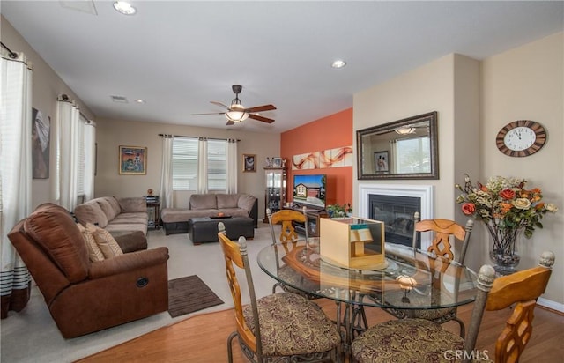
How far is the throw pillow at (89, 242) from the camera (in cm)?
218.9
